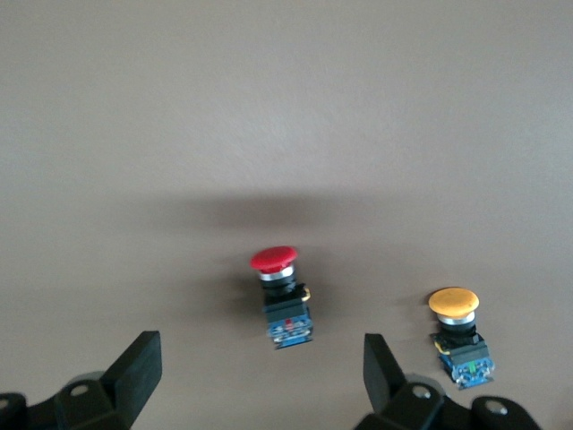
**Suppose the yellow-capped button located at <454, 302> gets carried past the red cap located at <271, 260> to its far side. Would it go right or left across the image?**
left

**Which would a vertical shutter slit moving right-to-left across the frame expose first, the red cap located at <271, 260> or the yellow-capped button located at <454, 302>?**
the yellow-capped button

